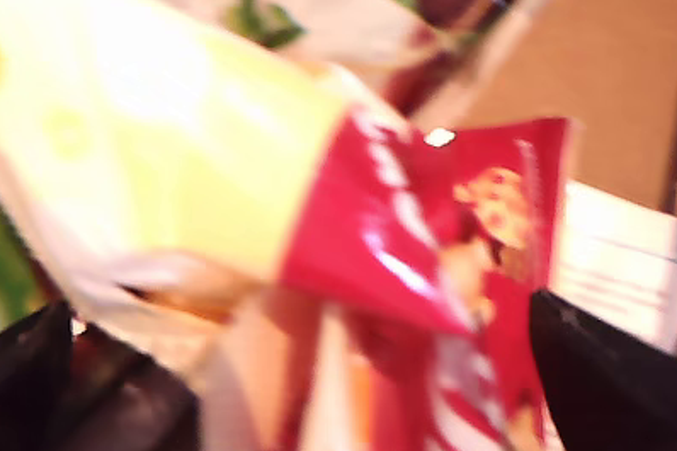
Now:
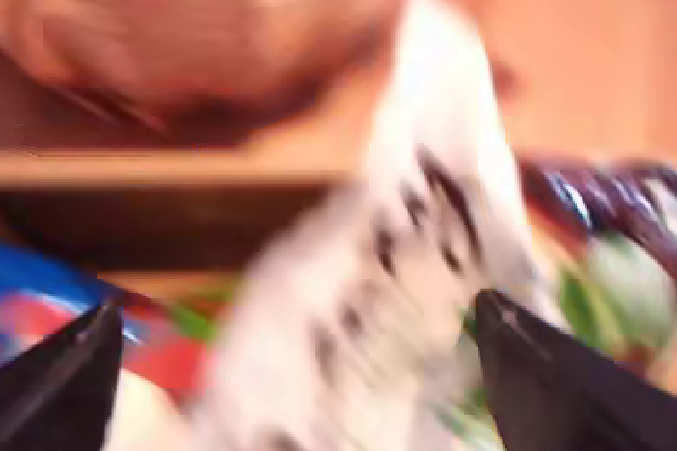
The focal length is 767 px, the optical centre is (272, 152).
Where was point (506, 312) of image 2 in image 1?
on the gripper
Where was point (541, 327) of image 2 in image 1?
on the gripper
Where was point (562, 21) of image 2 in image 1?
out of view
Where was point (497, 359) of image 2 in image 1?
on the gripper
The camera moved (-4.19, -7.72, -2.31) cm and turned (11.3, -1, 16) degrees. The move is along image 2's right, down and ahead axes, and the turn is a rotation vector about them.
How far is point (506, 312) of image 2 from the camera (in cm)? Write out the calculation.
In image 1: it moves with the camera, so can't triangulate
Estimated depth: about 12.1 cm
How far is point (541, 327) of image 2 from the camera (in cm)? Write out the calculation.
In image 1: it moves with the camera, so can't triangulate
Estimated depth: about 11.4 cm
